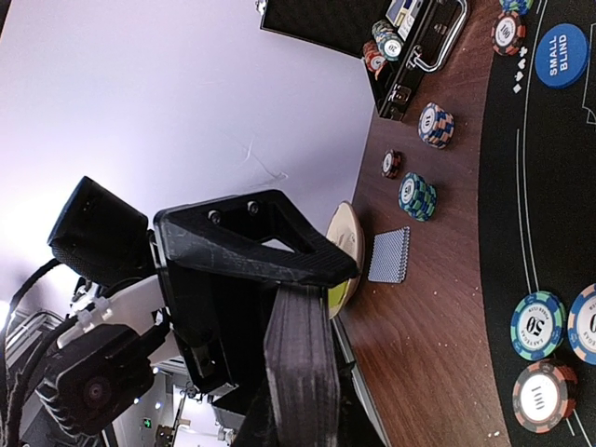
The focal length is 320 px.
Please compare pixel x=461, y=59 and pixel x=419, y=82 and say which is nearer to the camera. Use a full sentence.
Of the two, pixel x=461, y=59 and pixel x=419, y=82, the one nearest the camera is pixel x=461, y=59.

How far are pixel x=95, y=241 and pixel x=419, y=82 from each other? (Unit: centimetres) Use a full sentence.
Taking depth into account, pixel x=95, y=241 and pixel x=419, y=82 are 39.4 centimetres apart.

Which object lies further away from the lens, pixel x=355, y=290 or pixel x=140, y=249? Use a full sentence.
In terms of distance to the camera, between pixel x=355, y=290 and pixel x=140, y=249 the larger belongs to pixel x=355, y=290.

